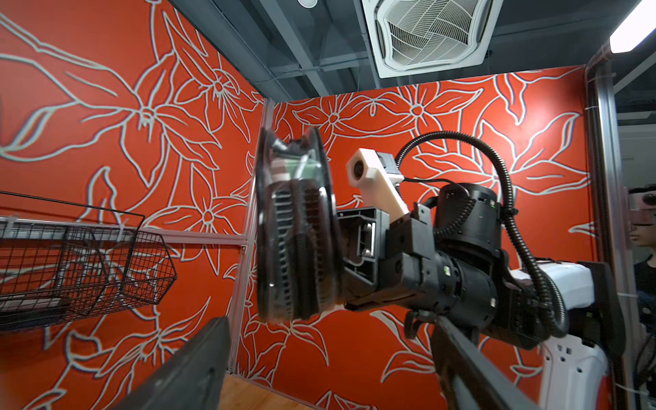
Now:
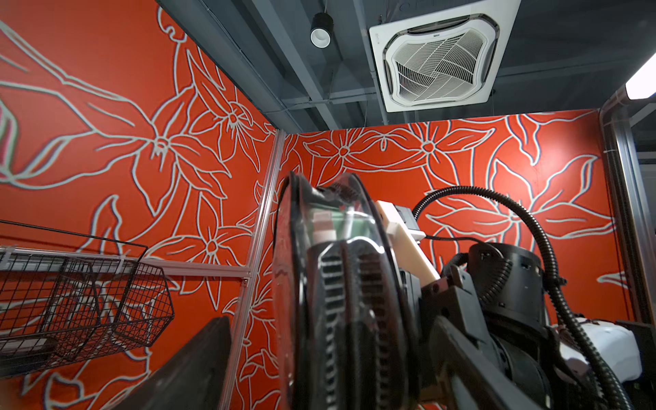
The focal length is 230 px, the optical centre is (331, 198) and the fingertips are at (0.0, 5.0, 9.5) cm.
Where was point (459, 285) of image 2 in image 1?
[417, 217]
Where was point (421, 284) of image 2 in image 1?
[391, 219]
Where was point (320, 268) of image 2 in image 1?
[273, 199]
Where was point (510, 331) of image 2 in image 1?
[468, 253]
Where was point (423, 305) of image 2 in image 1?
[388, 235]
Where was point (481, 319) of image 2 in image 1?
[430, 242]
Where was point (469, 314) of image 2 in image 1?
[420, 239]
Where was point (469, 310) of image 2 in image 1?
[421, 236]
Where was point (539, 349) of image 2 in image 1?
[491, 266]
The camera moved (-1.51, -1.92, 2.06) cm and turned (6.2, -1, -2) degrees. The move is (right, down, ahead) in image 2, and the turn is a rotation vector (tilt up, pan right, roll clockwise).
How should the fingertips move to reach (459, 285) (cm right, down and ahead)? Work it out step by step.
Same point in image 1: (417, 217)
Lens distortion: small, but non-square pixels can throw off triangulation
Depth ≈ 14.5 cm
Right of the camera ≈ 8.1 cm
Down from the camera ≈ 5.1 cm
Offset = (right, down, depth) - fingertips = (8.1, 5.1, 14.5) - (0.0, 5.0, 9.5) = (8.1, 0.1, 5.0) cm
Would closing now pinch that exact spot? no
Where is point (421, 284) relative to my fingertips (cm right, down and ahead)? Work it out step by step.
Same point in image 1: (391, 219)
Lens distortion: small, but non-square pixels can throw off triangulation
Depth ≈ 17.5 cm
Right of the camera ≈ 6.8 cm
Down from the camera ≈ 6.1 cm
Offset = (right, down, depth) - fingertips = (6.8, 6.1, 17.5) - (0.0, 5.0, 9.5) = (6.8, 1.1, 8.0) cm
Would closing now pinch that exact spot? no
